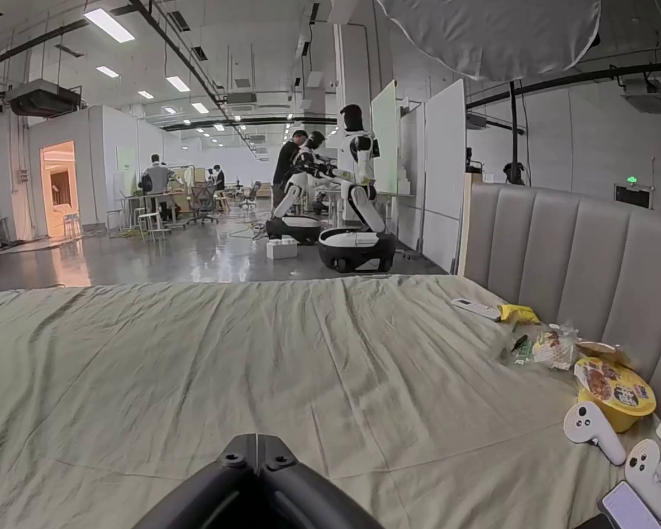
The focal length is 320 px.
(1) Say the depth of point [439, 506].
Solution: about 0.27 meters
(2) In three-dimensional space, how far apart are point [222, 96] and point [439, 506]?
Solution: about 8.19 meters
(3) Tell me if point [208, 274] is beyond 2 meters from the camera. True or false?
Solution: true
(4) Answer this for the image: point [212, 276] closer to the camera than point [222, 96]? True or false?
Solution: true
(5) Can you measure point [319, 388] to point [307, 453]?
Solution: about 0.14 meters
(6) What's the distance to point [307, 453] from the camera position?
Solution: about 0.34 meters
